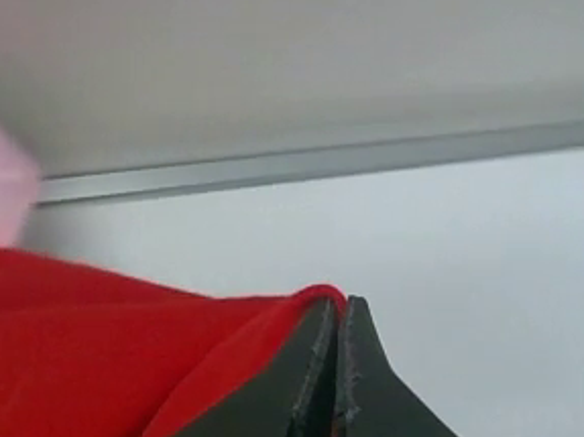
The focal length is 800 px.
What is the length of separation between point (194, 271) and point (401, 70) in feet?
0.771

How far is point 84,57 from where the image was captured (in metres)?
0.567

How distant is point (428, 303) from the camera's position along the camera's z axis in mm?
662

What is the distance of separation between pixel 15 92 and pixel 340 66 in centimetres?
24.1

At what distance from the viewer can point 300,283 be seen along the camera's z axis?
0.658m

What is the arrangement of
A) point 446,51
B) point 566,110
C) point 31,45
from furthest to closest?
point 566,110 → point 446,51 → point 31,45

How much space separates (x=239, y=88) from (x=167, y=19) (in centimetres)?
10.0

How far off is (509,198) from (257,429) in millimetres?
676

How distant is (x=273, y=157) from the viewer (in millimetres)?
717

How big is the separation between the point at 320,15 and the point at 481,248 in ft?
0.846

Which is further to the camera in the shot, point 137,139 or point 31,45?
point 137,139

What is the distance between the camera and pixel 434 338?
0.648m

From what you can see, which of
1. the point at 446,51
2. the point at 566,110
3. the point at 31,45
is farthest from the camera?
the point at 566,110

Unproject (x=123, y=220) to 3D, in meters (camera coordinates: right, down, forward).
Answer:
(-0.136, 0.002, 0.667)

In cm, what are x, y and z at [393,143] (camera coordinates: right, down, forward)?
(9.6, -7.0, 74.3)

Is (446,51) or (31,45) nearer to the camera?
(31,45)

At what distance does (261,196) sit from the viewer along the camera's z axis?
69.5 centimetres

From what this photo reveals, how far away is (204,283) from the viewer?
0.648 meters

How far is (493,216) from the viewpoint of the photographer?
715mm

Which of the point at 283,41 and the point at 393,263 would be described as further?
the point at 393,263

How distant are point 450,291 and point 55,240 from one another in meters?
0.324

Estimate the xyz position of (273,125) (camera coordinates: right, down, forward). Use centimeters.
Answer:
(-1.4, -8.0, 68.8)

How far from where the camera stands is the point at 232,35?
0.575 metres
